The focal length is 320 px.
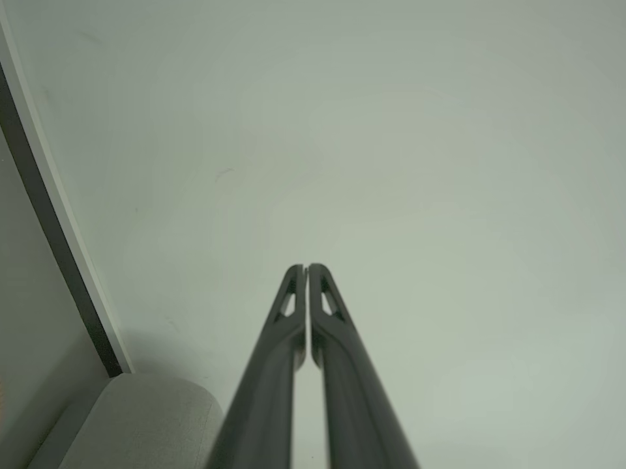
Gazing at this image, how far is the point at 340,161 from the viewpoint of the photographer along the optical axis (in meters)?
0.569

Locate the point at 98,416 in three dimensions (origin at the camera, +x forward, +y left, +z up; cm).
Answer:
(56.3, 41.0, -34.9)

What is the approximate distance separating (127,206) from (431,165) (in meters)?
0.568

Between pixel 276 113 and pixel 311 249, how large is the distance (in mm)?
265

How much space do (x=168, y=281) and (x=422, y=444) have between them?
2.965ft

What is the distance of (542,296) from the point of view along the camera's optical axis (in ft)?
2.349

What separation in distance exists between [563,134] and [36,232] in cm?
98.3

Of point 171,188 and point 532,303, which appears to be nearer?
point 171,188

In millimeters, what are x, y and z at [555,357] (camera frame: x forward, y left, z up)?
(797, -611, -310)

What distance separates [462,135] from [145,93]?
529mm

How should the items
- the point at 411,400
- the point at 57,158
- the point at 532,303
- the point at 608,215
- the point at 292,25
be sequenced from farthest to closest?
the point at 411,400, the point at 532,303, the point at 608,215, the point at 57,158, the point at 292,25

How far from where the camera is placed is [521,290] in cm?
70.9

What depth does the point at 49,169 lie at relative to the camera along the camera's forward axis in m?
0.541

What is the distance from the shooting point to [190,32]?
0.469m

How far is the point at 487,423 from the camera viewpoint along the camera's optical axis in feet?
3.029

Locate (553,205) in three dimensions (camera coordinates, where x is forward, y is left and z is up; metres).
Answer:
(0.620, -0.459, 0.055)

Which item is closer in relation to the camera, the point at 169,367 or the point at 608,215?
the point at 608,215

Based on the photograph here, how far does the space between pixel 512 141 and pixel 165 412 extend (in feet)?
2.664

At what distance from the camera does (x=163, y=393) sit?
62.5 cm

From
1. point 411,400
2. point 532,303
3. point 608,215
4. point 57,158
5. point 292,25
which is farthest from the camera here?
point 411,400

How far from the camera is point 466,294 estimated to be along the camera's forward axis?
2.341 feet

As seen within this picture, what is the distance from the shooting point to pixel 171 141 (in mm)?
539

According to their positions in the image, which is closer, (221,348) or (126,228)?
(126,228)
